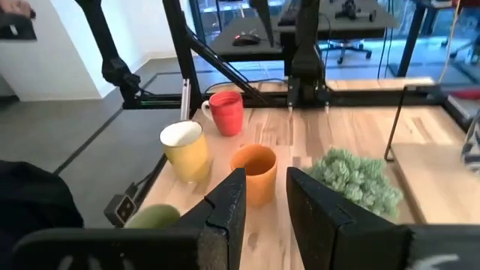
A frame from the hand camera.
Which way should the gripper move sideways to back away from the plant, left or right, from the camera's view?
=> left
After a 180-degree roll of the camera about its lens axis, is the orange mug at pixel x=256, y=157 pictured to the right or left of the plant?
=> right
